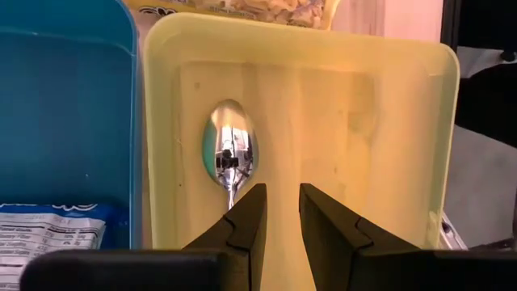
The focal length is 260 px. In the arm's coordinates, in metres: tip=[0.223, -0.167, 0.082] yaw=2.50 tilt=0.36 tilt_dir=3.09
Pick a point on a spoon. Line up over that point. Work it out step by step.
Spoon: pixel (230, 153)
Going straight down, the gripper lands at: (244, 160)
Error right in the picture ≈ -0.009 m
Error up in the picture ≈ 0.006 m
Picture right, in the arm's axes = (cos(yaw), sin(yaw)) = (cos(2.50), sin(2.50)) = (-0.801, 0.598)
Picture up, in the arm's axes = (-sin(yaw), cos(yaw)) = (-0.598, -0.801)
Move = error right * picture right + error up * picture up = -0.009 * (-0.801, 0.598) + 0.006 * (-0.598, -0.801) = (0.004, -0.010) m
Target = tip + move = (0.223, -0.167) + (0.004, -0.010) = (0.227, -0.177) m
Distance to move = sqrt(0.004^2 + (-0.010)^2) = 0.011 m
Lined up before the move (within 0.02 m)? 0.011 < 0.02, so yes
